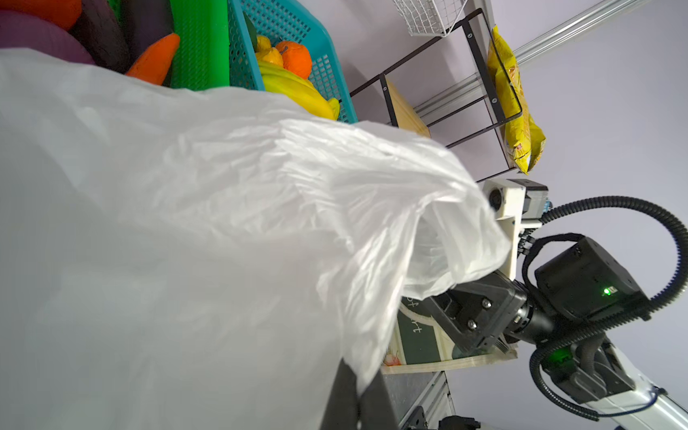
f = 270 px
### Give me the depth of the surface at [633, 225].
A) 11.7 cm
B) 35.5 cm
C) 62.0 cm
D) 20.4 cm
C

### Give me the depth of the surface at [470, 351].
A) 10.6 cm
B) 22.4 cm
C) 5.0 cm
B

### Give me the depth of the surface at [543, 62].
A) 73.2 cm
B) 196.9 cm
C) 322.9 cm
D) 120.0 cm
A

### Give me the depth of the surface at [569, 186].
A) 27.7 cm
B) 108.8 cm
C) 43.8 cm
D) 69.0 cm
D

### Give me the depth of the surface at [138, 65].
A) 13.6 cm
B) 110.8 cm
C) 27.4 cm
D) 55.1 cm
C

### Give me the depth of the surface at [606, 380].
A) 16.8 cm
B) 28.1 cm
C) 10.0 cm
B

